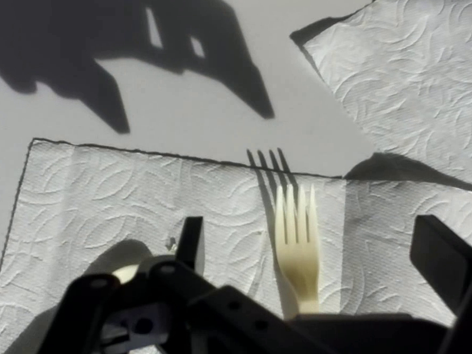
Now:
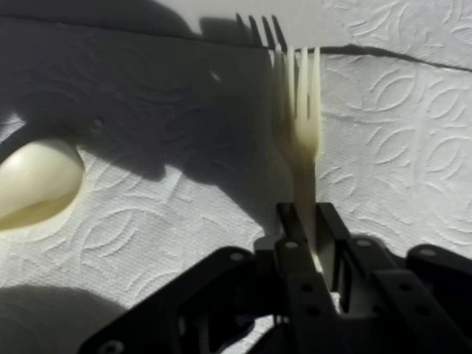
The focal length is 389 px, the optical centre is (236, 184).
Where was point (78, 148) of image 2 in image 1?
hidden
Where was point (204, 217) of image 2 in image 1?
hidden
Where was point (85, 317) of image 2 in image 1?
out of view
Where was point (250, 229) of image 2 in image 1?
hidden
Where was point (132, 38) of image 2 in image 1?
[201, 167]
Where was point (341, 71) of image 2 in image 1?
[385, 196]
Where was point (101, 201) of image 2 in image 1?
hidden
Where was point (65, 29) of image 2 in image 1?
[143, 158]
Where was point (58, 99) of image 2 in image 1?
[138, 223]
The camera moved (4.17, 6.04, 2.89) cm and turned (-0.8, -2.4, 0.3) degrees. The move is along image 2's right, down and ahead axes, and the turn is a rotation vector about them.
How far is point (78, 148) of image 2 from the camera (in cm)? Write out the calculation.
Match in image 1: hidden, so can't triangulate
Depth ≈ 18.5 cm
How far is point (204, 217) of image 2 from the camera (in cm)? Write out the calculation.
Match in image 1: hidden, so can't triangulate
Depth ≈ 18.3 cm
